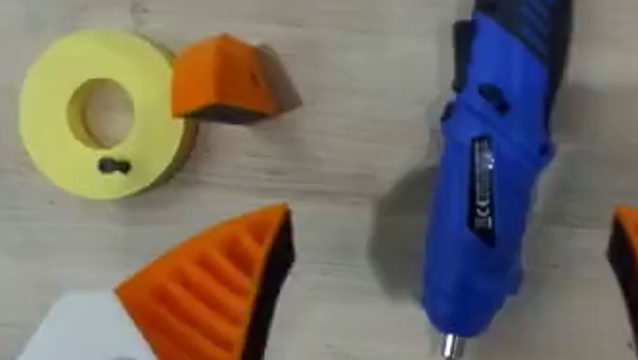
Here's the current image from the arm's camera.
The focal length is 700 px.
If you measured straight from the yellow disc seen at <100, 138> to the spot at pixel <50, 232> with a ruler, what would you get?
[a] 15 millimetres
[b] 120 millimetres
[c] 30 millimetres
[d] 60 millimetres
d
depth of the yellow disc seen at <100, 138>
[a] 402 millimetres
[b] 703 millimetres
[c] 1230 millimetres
a
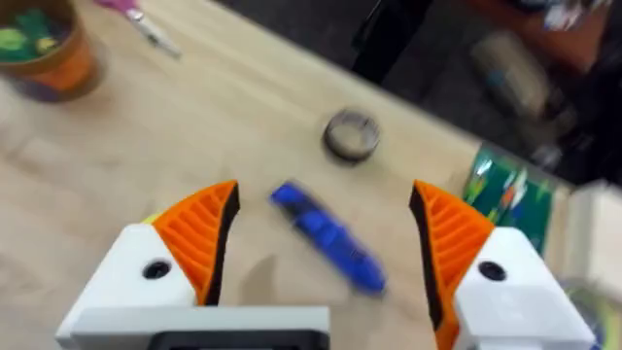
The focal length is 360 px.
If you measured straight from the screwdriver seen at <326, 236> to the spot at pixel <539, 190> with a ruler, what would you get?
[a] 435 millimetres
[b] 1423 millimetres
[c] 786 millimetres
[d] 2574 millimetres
a
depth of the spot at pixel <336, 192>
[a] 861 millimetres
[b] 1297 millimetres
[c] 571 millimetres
c
